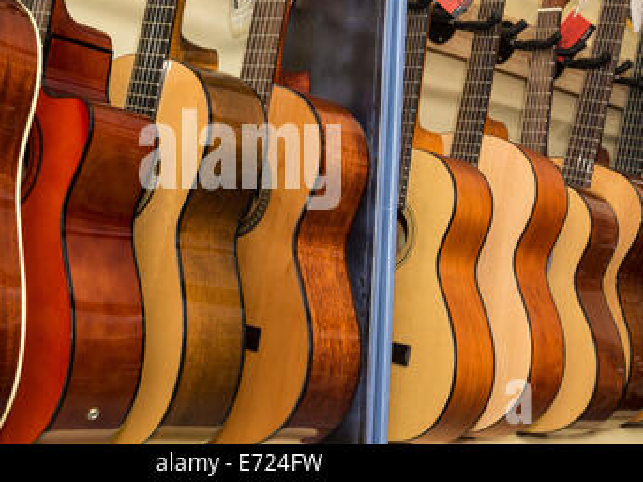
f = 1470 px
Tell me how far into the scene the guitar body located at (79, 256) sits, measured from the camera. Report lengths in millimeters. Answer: 1785mm
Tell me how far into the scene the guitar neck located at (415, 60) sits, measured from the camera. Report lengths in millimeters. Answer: 2280mm
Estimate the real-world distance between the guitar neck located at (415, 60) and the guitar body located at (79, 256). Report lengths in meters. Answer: 0.734m
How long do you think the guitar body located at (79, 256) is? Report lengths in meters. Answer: 0.488m
